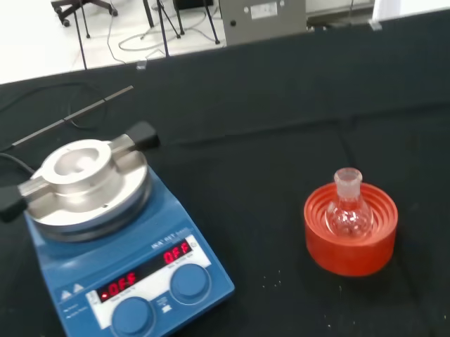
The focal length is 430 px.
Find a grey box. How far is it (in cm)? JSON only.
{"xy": [250, 20], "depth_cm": 221.3}
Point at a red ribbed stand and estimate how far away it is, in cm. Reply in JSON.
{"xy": [347, 256], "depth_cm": 43.4}
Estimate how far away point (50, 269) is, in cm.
45.0
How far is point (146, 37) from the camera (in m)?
2.884
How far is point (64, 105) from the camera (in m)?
0.835
